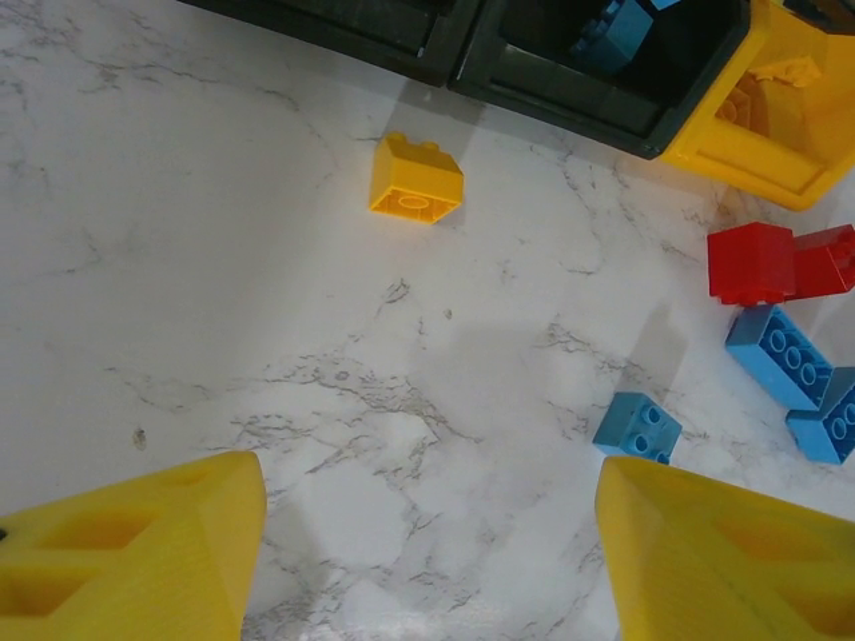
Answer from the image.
Suppose the lens faces north horizontally: is the blue brick at [764, 339] more to the west or east of the image centre? Answer in JSON.
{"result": "east"}

After a horizontal flip of the image, would the yellow lego at [417, 180] sit on the left side of the blue brick at [764, 339]? Answer in JSON.
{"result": "no"}

In a 180-degree rotated copy of this photo, is the gripper to the right of the red lego at [752, 273]? Answer in JSON.
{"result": "yes"}

Poking the red lego at [752, 273] so it drifts away from the yellow lego at [417, 180]: left or right side, as the camera sees it? Answer in JSON.
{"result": "left"}

With a dark bar growing down from the image's top, would the yellow lego at [417, 180] stay uncovered longer than the blue brick at [764, 339]? Answer in JSON.
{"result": "no"}

